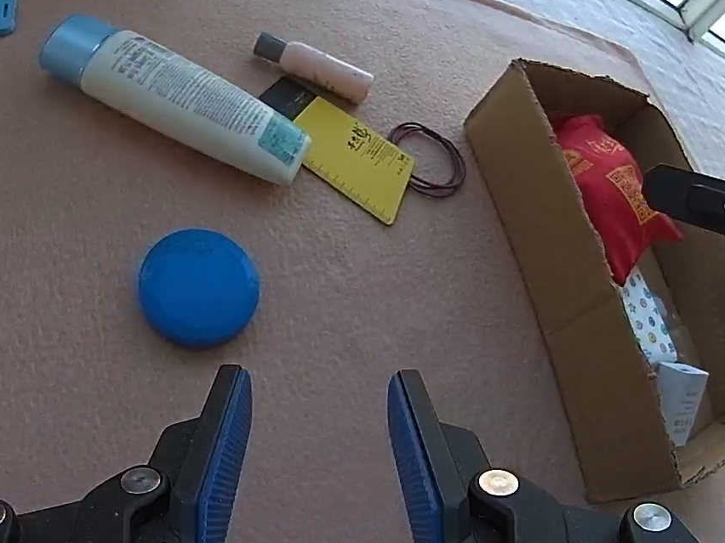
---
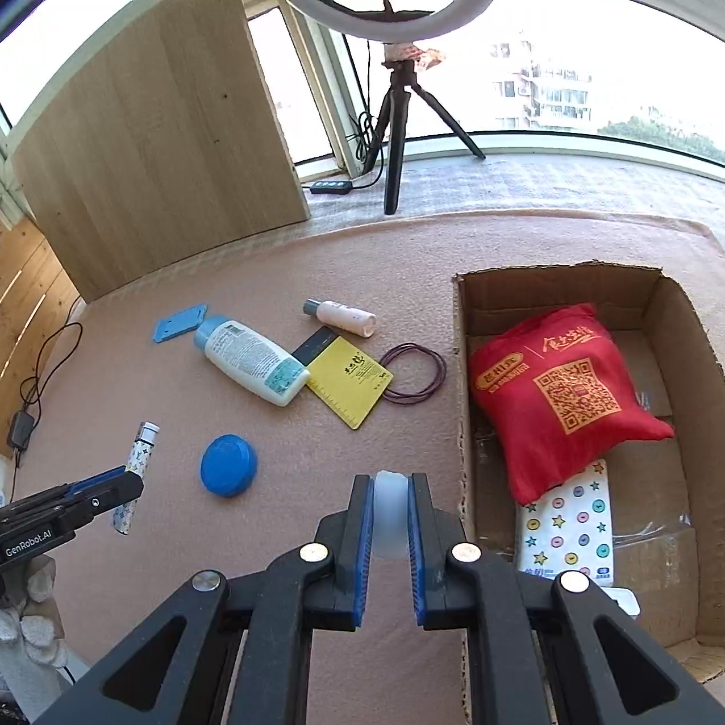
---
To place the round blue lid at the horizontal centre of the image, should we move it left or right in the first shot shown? Right.
